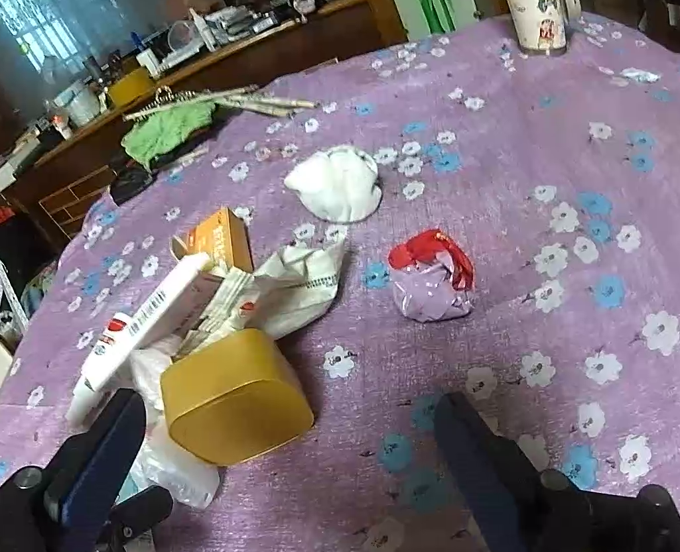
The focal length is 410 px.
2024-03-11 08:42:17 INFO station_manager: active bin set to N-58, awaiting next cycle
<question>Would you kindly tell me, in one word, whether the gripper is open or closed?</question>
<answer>Open</answer>
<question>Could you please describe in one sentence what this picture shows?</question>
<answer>A gripper is reaching over a purple floral cloth scattered with small items, including a yellow container, boxes, crumpled wrappers and a white wad, with a cluttered wooden surface behind.</answer>
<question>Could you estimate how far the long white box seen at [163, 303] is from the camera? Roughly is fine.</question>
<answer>Approximately 0.22m.</answer>
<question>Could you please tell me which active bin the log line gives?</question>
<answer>N-58</answer>
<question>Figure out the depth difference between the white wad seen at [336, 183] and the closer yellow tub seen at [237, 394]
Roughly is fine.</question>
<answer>Approximately 0.13m.</answer>
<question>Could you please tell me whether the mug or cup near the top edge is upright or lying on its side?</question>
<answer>It is upright</answer>
